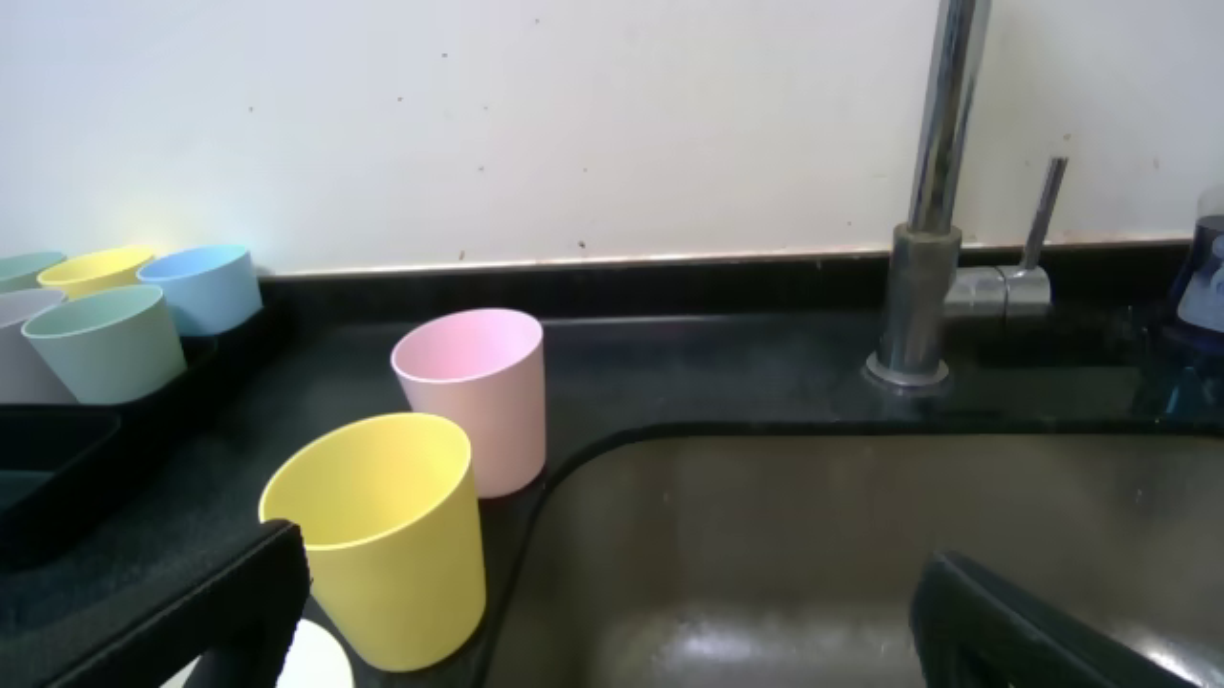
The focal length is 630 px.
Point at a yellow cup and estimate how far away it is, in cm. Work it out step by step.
Position in the image: (375, 488)
Opposite edges: (331, 433), (472, 631)
Size in the image = √((472 - 331)² + (631 - 433)²) = 243 px
True size ≈ 10.0 cm
Depth = focal length × true size / size in the image = 630 × 10.0 / 243 = 25.9 cm
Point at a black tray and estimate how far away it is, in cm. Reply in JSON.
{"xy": [83, 455], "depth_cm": 33.6}
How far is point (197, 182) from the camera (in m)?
0.505
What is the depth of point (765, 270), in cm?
47.9
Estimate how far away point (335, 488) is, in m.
0.257
